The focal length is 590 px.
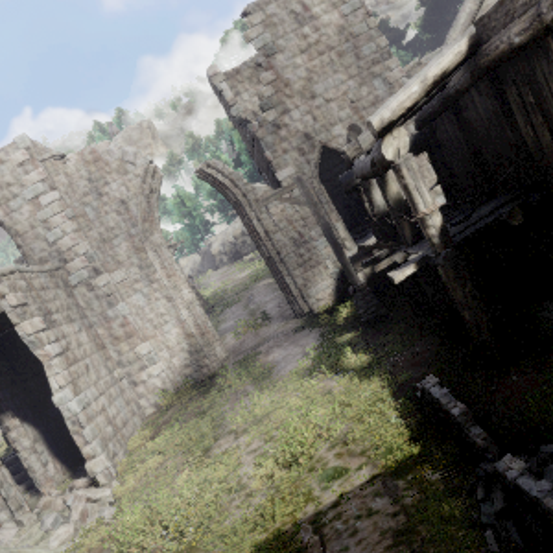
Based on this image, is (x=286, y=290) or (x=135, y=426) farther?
(x=286, y=290)

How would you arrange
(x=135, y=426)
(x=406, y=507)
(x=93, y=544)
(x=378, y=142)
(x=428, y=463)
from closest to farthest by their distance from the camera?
(x=406, y=507), (x=428, y=463), (x=378, y=142), (x=93, y=544), (x=135, y=426)

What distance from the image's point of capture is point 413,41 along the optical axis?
65.8 metres

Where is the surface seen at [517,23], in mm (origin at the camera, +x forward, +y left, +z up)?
(8657, -3600, 3781)

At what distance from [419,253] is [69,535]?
10203 mm

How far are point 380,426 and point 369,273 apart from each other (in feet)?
30.9

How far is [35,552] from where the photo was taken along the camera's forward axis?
13.1 m

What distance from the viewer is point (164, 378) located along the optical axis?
70.2 ft

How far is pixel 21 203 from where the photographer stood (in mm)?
21234

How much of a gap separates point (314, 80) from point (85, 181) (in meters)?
9.11

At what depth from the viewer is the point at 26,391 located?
2135 cm

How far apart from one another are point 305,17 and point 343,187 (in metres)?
8.56

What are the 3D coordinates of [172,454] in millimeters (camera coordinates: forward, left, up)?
(15650, 2711, -4683)

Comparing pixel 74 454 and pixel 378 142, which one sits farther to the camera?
pixel 74 454

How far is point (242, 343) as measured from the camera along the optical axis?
23.1 m

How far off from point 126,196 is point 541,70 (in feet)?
52.6

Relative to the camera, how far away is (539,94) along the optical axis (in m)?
9.07

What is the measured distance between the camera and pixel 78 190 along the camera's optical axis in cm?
2168

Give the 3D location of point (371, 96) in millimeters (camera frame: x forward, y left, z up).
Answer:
(21876, -3573, 6696)

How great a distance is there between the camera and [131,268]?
2176 centimetres

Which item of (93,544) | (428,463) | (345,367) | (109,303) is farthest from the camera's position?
(109,303)

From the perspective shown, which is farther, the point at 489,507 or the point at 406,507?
the point at 406,507

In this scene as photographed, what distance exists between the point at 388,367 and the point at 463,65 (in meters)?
6.43
